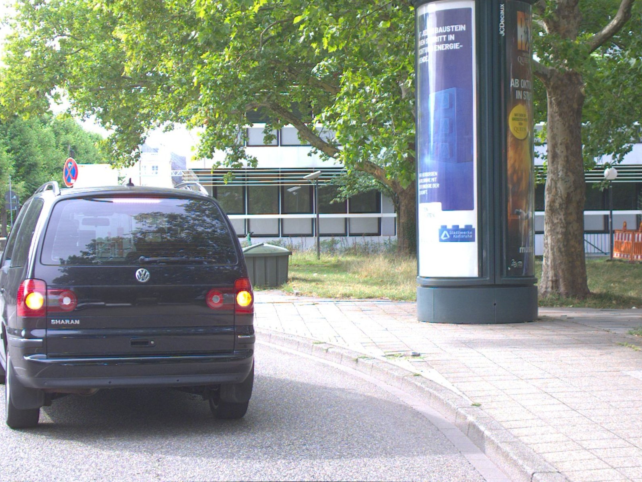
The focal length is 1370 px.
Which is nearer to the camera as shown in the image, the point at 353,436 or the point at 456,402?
the point at 353,436

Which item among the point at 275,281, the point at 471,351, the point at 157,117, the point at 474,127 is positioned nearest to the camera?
the point at 471,351

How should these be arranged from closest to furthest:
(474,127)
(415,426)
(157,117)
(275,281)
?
(415,426)
(474,127)
(275,281)
(157,117)

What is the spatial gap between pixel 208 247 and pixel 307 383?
11.3 ft

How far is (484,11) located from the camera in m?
16.9

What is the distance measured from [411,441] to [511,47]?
8535mm

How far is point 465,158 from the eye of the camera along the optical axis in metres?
17.0

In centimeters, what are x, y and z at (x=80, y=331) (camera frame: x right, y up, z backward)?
(-155, -58, -883)

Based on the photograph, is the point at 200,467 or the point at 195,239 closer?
the point at 200,467

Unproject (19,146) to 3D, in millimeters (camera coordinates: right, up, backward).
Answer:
(-15685, 4918, -71301)

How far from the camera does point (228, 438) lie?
9.53m

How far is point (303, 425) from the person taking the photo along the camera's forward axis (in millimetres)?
10057

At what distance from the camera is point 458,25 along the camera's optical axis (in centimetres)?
1697

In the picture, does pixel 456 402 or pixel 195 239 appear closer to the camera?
pixel 195 239

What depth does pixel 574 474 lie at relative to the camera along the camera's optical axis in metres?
7.56

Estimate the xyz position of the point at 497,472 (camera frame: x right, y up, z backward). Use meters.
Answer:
(1.06, -1.38, -8.28)

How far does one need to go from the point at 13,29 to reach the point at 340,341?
2597cm

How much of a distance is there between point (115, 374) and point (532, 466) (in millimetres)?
2790

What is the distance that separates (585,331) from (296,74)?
28.3 meters

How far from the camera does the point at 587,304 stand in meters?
20.6

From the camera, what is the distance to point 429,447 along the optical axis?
9089mm

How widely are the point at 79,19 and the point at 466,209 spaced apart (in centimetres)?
2363

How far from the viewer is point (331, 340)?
50.4 feet
